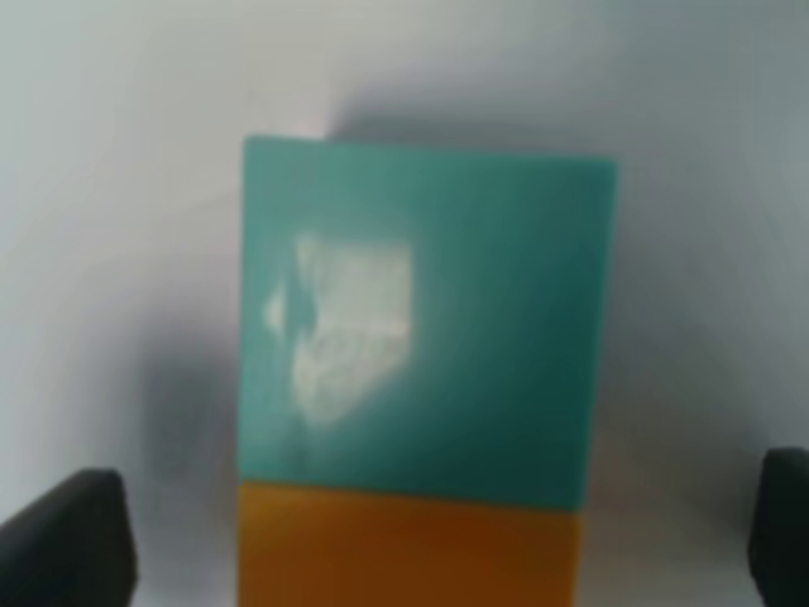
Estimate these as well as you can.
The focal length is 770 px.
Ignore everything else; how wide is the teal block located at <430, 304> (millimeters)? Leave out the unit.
43

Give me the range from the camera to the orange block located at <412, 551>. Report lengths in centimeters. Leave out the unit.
9.8

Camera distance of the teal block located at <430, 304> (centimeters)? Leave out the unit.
9.3

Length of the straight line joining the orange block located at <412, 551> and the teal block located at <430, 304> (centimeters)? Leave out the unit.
3.2

